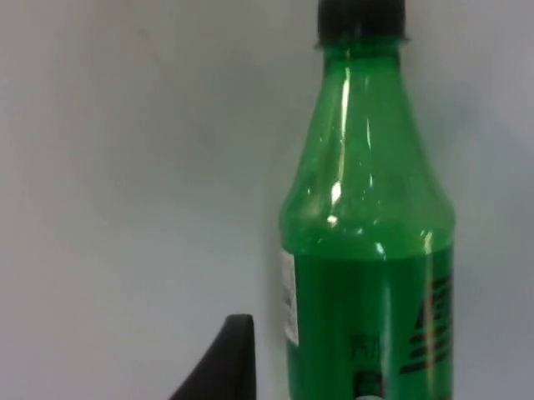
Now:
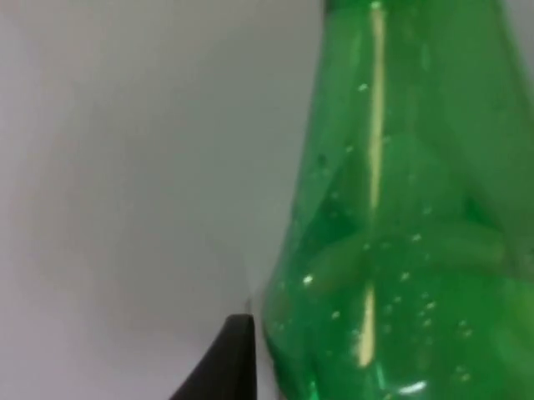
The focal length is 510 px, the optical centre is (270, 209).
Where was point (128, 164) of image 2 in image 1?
[212, 147]
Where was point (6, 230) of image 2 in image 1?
[138, 180]
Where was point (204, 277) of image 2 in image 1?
[246, 219]
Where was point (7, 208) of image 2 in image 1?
[141, 167]
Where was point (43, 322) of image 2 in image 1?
[150, 239]
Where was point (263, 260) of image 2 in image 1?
[281, 211]
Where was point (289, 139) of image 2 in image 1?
[300, 141]
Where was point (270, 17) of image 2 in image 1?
[296, 75]
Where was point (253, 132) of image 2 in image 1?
[281, 135]
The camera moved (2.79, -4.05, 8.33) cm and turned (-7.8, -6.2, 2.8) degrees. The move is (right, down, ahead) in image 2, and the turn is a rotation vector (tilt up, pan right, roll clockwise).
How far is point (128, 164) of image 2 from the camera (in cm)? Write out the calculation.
In image 1: (212, 147)
Lens distortion: small
With the camera's turn undone = (212, 147) rotated by (7.8, 6.2, -2.8) degrees = (262, 77)
Shift in x = 262 - 128 = 134 px
Pixels from centre = 262 - 270 = -8 px
Depth = (focal length * move right - pixels from centre * move ahead) / shift = (510 * 2.79 - (-8) * 8.33) / 134 = (1422.9 - (-66.64)) / 134 = 1489.54 / 134 = 11.1 cm
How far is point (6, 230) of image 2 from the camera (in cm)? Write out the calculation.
In image 1: (138, 180)
Lens distortion: small
With the camera's turn undone = (138, 180) rotated by (7.8, 6.2, -2.8) degrees = (191, 116)
Shift in x = 191 - 6 = 185 px
Pixels from centre = 191 - 270 = -79 px
Depth = (focal length * move right - pixels from centre * move ahead) / shift = (510 * 2.79 - (-79) * 8.33) / 185 = (1422.9 - (-658.07)) / 185 = 2080.97 / 185 = 11.2 cm
